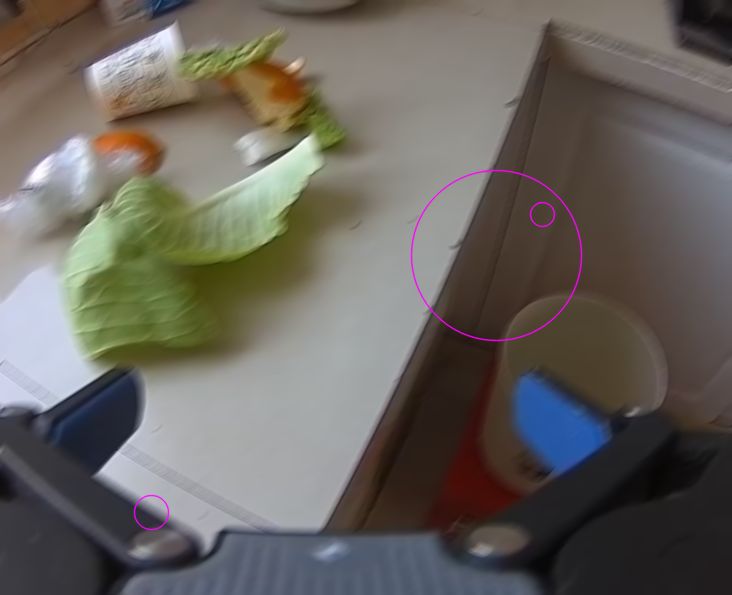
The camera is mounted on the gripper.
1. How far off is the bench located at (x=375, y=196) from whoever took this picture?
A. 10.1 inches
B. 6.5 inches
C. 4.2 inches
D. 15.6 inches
D
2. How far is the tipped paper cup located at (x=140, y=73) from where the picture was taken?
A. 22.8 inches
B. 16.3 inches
B
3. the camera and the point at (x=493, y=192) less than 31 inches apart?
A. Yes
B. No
A
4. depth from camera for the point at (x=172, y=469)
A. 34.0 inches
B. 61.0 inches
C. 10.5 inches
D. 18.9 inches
C
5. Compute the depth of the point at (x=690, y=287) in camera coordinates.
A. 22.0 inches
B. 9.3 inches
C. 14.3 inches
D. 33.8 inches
D
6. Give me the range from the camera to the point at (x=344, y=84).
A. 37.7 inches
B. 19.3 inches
B
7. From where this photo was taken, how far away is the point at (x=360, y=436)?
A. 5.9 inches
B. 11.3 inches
B
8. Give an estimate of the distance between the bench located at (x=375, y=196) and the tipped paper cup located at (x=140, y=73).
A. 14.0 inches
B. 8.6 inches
B
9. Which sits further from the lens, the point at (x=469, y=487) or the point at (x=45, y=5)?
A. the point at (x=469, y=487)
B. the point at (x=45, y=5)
A
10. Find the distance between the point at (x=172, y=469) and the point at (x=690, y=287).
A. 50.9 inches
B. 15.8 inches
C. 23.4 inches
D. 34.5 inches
D
